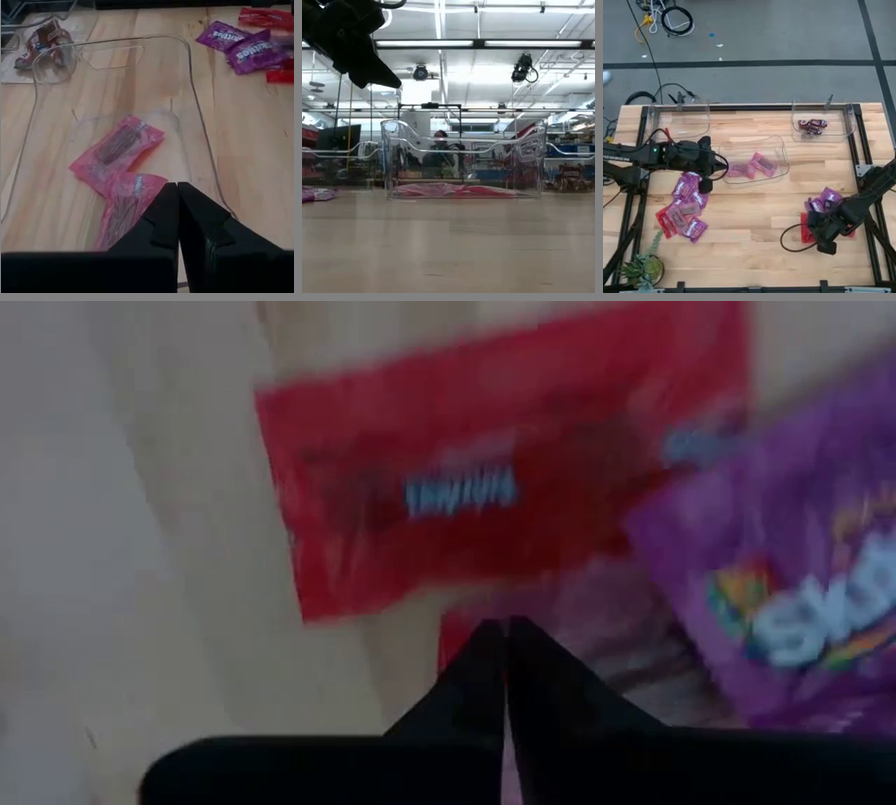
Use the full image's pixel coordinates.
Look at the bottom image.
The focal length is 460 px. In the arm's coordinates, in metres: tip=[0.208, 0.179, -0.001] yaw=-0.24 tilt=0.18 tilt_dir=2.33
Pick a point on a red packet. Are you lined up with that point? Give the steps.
Red packet: pixel (492, 468)
Spot straight below the gripper: (497, 619)
Gap right in the picture ≈ -0.002 m
Gap up in the picture ≈ 0.039 m
Picture right, in the arm's axes = (cos(yaw), sin(yaw)) = (cos(-0.24), sin(-0.24)) = (0.971, -0.238)
Picture up, in the arm's axes = (-sin(yaw), cos(yaw)) = (0.238, 0.971)
Move = gap right * picture right + gap up * picture up = -0.002 * (0.971, -0.238) + 0.039 * (0.238, 0.971) = (0.007, 0.038) m
Goal = tip + move = (0.208, 0.179) + (0.007, 0.038) = (0.215, 0.217) m
Length of the move = sqrt(0.007^2 + 0.038^2) = 0.039 m
Lined up (within 0.02 m)? 0.039 >= 0.02, so no
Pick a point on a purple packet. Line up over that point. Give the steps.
Purple packet: pixel (783, 594)
Spot straight below the gripper: (497, 619)
Gap right in the picture ≈ 0.060 m
Gap up in the picture ≈ 0.015 m
Picture right, in the arm's axes = (cos(yaw), sin(yaw)) = (cos(-0.24), sin(-0.24)) = (0.971, -0.238)
Picture up, in the arm's axes = (-sin(yaw), cos(yaw)) = (0.238, 0.971)
Move = gap right * picture right + gap up * picture up = 0.060 * (0.971, -0.238) + 0.015 * (0.238, 0.971) = (0.062, 0.000) m
Goal = tip + move = (0.208, 0.179) + (0.062, 0.000) = (0.270, 0.179) m
Length of the move = sqrt(0.062^2 + 0.000^2) = 0.062 m
Lined up before moving (within 0.02 m)? 0.062 >= 0.02, so no
